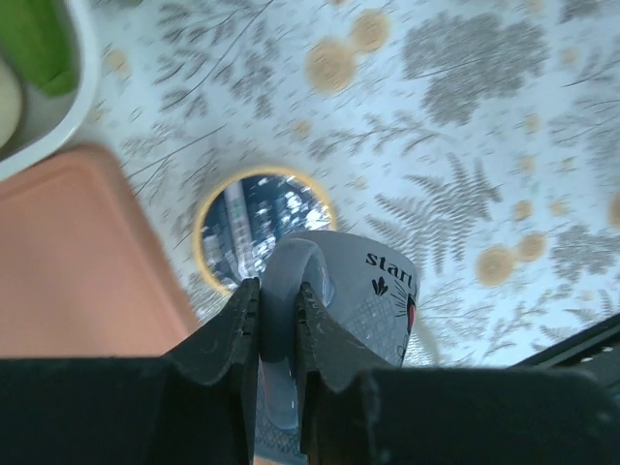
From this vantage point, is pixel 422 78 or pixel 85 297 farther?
pixel 422 78

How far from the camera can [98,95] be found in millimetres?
288

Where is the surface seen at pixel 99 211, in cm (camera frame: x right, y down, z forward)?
(-15.2, -1.5, 29.1)

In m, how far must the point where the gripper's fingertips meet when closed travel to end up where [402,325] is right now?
0.054

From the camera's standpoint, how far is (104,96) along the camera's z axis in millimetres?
289

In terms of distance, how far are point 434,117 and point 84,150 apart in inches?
10.77

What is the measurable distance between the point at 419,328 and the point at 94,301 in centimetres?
28.1

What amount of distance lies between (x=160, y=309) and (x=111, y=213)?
8.7 cm

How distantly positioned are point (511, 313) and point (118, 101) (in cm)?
39.9

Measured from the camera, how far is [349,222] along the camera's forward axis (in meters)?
0.357

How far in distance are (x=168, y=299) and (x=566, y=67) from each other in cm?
38.6

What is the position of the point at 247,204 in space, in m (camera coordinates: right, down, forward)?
(-0.045, -0.019, 0.293)

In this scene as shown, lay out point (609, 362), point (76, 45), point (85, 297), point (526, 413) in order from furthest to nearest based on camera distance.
point (609, 362) → point (85, 297) → point (76, 45) → point (526, 413)

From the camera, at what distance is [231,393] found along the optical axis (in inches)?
2.49

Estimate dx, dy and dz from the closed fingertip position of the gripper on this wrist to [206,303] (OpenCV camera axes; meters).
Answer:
(-0.074, 0.039, 0.193)

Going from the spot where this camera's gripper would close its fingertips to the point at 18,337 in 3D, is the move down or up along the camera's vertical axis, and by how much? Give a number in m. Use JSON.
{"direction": "down", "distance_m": 0.059}

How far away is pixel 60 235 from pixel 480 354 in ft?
1.289

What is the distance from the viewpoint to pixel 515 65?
0.362 m

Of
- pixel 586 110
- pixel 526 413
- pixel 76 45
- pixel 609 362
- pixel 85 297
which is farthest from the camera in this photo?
pixel 609 362

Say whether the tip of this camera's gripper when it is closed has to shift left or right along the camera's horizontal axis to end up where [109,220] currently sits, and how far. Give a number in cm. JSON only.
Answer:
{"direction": "left", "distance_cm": 13.4}

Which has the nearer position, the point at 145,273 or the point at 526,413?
the point at 526,413

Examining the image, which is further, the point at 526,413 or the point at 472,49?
the point at 472,49

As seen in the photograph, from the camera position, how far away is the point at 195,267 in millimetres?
333

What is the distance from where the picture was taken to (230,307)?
0.110 metres

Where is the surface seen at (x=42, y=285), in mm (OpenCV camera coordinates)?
(-198, 39, 293)

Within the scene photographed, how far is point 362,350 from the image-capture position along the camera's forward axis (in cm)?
8.4

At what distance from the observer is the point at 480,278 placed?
1.318 feet
